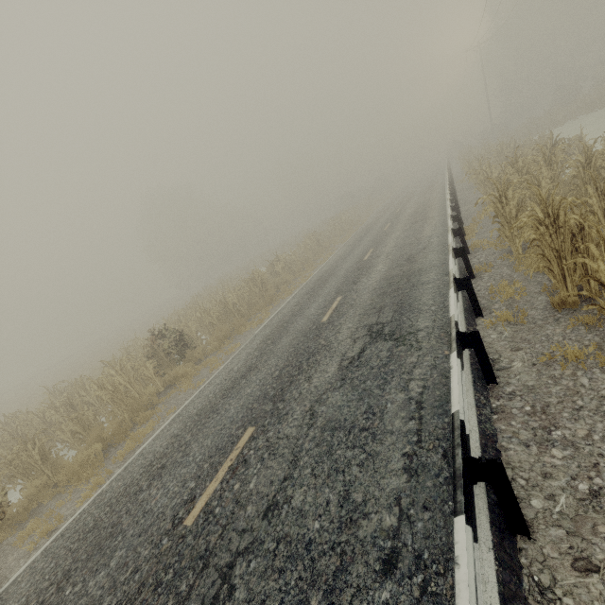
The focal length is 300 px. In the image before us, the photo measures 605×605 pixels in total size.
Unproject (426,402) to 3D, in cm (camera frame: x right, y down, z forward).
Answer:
(176, 141, 429)

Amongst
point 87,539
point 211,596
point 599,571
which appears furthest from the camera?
point 87,539

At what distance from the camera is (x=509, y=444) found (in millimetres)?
3354

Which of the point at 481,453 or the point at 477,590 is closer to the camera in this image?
the point at 477,590

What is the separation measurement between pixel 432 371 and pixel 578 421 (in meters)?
1.80

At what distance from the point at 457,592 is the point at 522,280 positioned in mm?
6357

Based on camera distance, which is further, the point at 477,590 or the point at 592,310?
the point at 592,310

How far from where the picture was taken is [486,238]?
9.48 meters

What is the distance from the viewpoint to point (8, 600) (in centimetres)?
463

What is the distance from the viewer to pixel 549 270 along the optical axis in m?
5.68

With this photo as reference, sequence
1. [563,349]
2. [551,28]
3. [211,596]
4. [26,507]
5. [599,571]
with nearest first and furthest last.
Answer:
1. [599,571]
2. [211,596]
3. [563,349]
4. [26,507]
5. [551,28]

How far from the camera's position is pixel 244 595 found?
300 centimetres

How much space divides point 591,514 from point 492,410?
1.36m

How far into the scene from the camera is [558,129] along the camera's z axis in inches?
1115

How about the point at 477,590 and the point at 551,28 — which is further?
the point at 551,28

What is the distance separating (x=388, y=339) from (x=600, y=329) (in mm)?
3169

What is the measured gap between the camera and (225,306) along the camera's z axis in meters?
15.3

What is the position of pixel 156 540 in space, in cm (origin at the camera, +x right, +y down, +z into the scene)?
(-203, 330, 420)

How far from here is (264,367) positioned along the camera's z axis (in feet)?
26.2

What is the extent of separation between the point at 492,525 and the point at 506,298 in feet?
15.1

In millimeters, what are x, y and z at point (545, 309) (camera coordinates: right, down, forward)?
(4184, 122, 5199)

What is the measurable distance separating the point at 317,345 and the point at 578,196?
7.67 m
